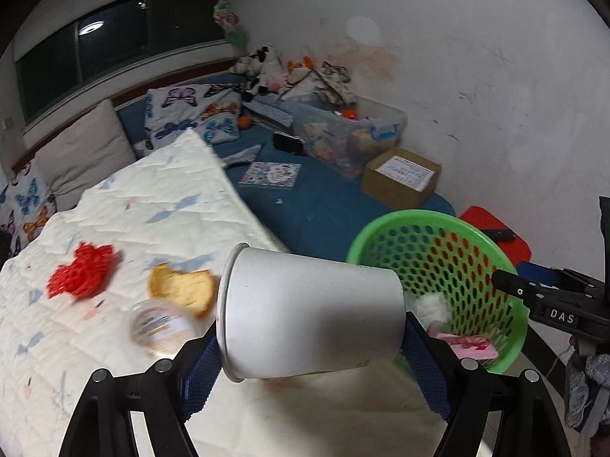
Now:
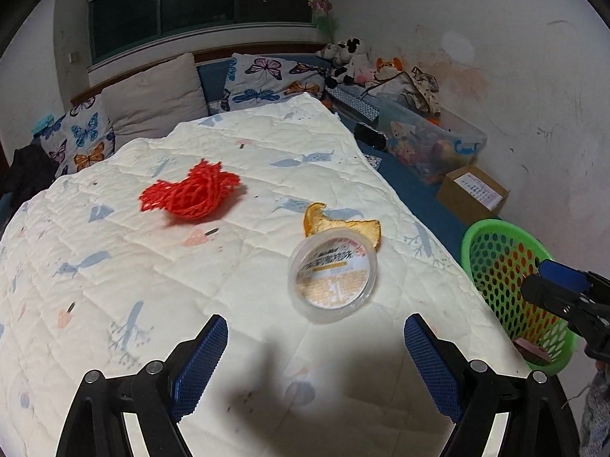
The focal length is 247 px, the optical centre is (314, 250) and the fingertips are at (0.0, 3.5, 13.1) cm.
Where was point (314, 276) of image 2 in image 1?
[152, 340]
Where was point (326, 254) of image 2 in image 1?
[148, 322]
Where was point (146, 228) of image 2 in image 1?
[62, 306]
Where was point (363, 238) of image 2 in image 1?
[169, 303]
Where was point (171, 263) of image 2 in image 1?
[78, 336]
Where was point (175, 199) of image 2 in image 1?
[66, 284]
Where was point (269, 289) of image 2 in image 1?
[133, 353]
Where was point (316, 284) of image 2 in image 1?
[156, 345]
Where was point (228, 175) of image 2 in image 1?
[103, 250]
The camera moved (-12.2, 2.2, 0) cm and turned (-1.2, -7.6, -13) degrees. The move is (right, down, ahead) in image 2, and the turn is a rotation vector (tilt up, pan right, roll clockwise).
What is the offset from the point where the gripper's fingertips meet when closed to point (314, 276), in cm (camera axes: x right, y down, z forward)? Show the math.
Match in image 1: (152, 340)
Lens distortion: too large to triangulate
Estimated depth ~ 17.6 cm
Right of the camera = (x - centre x) * depth / focal length = (314 - 314) * 17.6 / 247 = 0.0 cm
Down from the camera = (y - centre y) * depth / focal length = (276 - 250) * 17.6 / 247 = 1.9 cm
Offset = (right, down, depth) - fingertips = (0.0, 1.9, 17.6) - (0.0, 3.5, 13.1) = (0.0, -1.6, 4.5) cm
Between the fingers? no
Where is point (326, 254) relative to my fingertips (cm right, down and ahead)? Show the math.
Match in image 1: (148, 322)
Lens distortion: too large to triangulate
Estimated depth ~ 16.6 cm
Right of the camera = (x - centre x) * depth / focal length = (326 - 314) * 16.6 / 247 = 0.8 cm
Down from the camera = (y - centre y) * depth / focal length = (254 - 250) * 16.6 / 247 = 0.3 cm
Offset = (right, down, depth) - fingertips = (0.8, 0.3, 16.6) - (0.0, 3.5, 13.1) = (0.8, -3.2, 3.5) cm
Between the fingers? no
